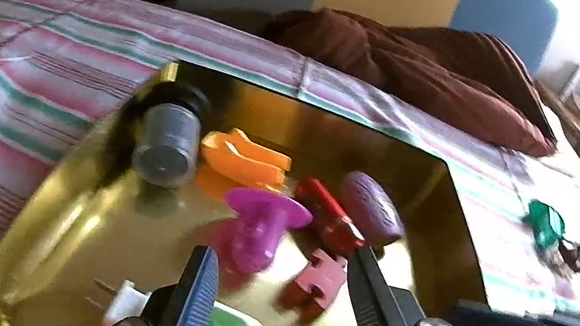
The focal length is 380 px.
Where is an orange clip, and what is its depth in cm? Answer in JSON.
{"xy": [247, 159], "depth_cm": 27.7}
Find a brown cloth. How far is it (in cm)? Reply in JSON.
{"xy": [413, 70], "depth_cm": 54.6}
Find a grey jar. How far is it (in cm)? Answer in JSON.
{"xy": [168, 143], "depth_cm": 24.0}
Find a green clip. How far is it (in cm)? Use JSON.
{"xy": [545, 223], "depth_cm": 39.8}
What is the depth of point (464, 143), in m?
0.520
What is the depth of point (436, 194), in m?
0.329
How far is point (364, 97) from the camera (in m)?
0.492
